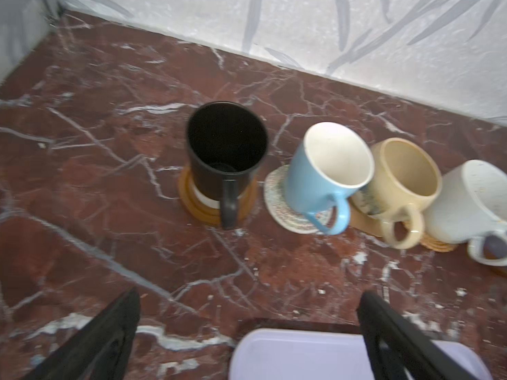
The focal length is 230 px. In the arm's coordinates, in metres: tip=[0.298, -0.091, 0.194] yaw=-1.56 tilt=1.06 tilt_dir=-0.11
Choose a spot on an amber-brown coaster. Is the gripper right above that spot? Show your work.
Amber-brown coaster: pixel (204, 213)
Spot straight below the gripper: (208, 325)
Offset right in the image ≈ -0.015 m
Offset up in the image ≈ 0.115 m
Image right, in the arm's axes = (cos(yaw), sin(yaw)) = (cos(-1.56), sin(-1.56)) = (0.011, -1.000)
Image up, in the arm's axes = (-sin(yaw), cos(yaw)) = (1.000, 0.011)
Move = offset right × image right + offset up × image up = -0.015 × (0.011, -1.000) + 0.115 × (1.000, 0.011) = (0.115, 0.016) m
Target = tip + move = (0.298, -0.091) + (0.115, 0.016) = (0.413, -0.075) m
Distance to move = √(0.115² + 0.016²) = 0.116 m
Lined up (within 0.02 m)? 0.116 ≥ 0.02, so no
